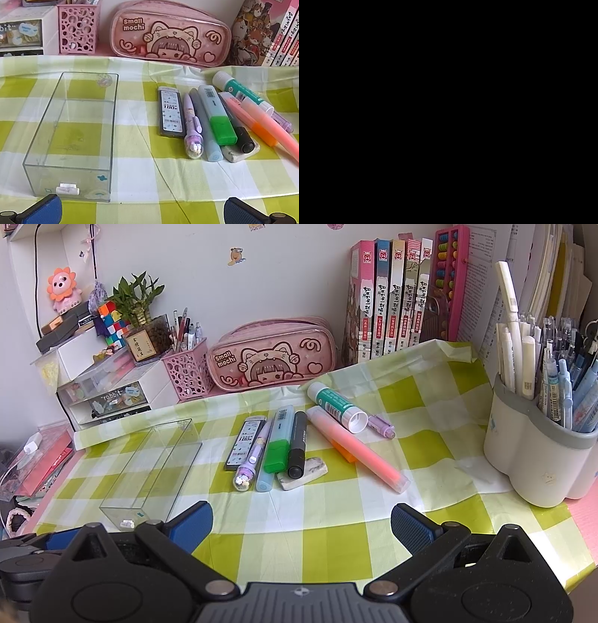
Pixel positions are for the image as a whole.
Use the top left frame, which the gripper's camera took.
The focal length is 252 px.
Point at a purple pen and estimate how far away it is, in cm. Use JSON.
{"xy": [193, 130], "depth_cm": 28.4}
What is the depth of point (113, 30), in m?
0.40
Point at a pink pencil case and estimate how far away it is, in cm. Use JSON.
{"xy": [170, 30], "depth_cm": 40.7}
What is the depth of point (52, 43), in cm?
38.8
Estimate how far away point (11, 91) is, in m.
0.33
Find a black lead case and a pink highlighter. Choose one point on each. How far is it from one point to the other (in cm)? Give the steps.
Black lead case: pixel (171, 111), depth ≈ 32.3 cm
Pink highlighter: pixel (273, 130), depth ≈ 29.6 cm
Difference in the image plane ≈ 13.4 cm
Depth difference = 32.3 - 29.6 = 2.7 cm
Straight-line distance = √(difference in the image plane² + depth difference²) = √(13.4² + 2.7²) = 13.7 cm
